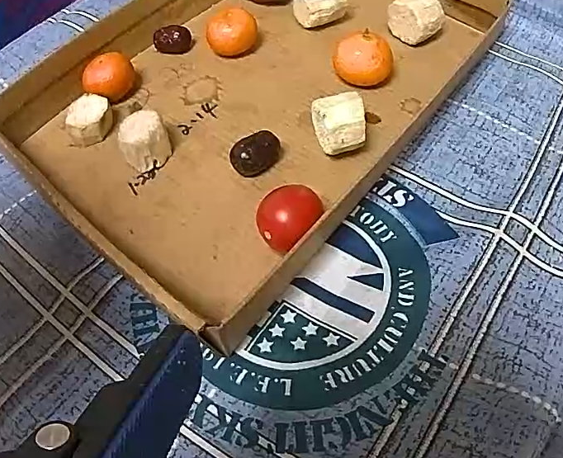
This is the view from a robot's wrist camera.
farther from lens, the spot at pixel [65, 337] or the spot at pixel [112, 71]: The spot at pixel [112, 71]
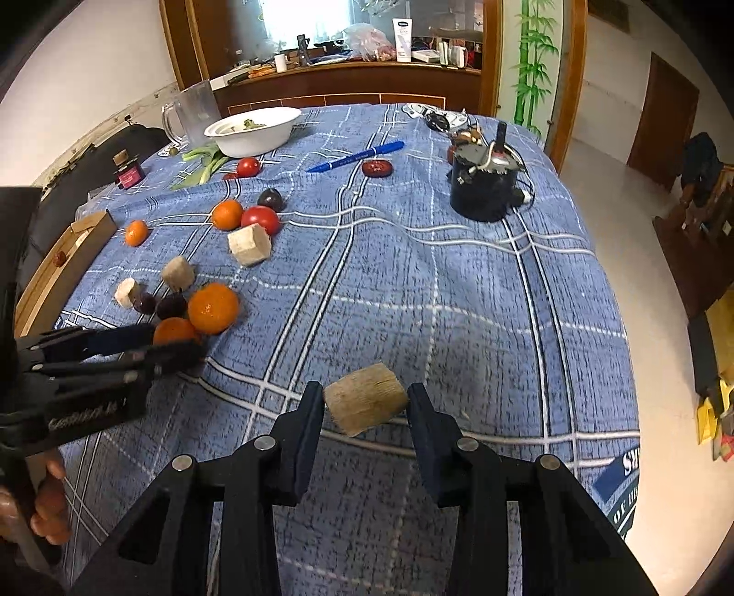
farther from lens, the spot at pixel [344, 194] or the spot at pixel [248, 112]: The spot at pixel [248, 112]
